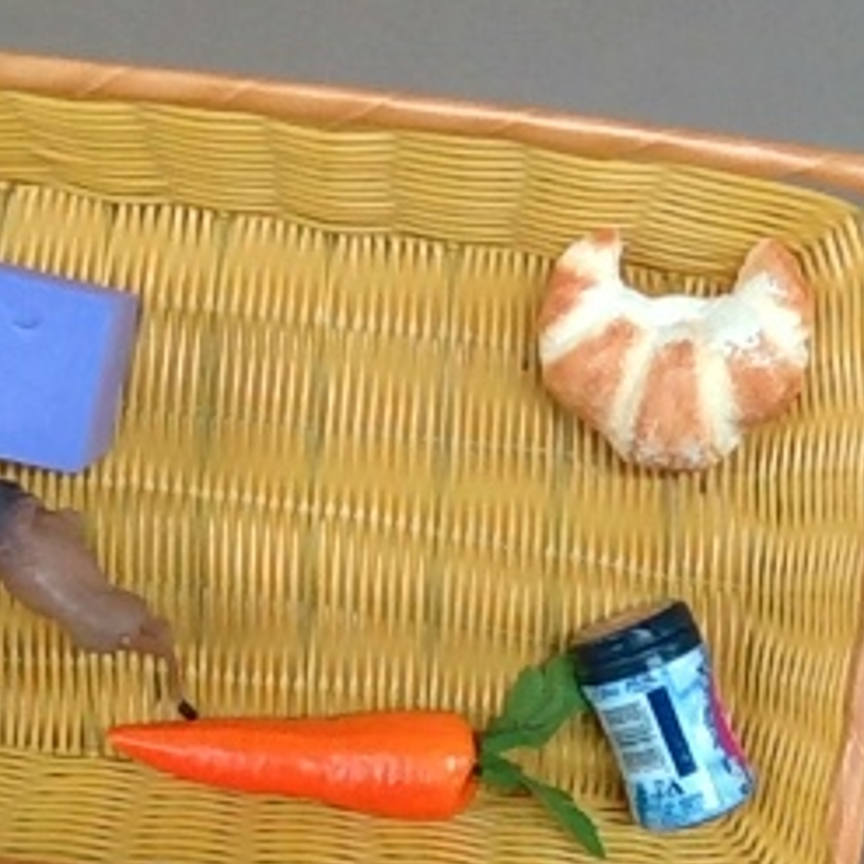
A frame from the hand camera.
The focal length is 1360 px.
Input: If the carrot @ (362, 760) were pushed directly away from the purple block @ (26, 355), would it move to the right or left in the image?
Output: Right
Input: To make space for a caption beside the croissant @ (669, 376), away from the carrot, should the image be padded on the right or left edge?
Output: Right
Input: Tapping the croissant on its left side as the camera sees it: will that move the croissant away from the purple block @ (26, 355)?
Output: Yes
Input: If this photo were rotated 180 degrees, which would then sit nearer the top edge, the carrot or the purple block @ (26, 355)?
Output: The carrot
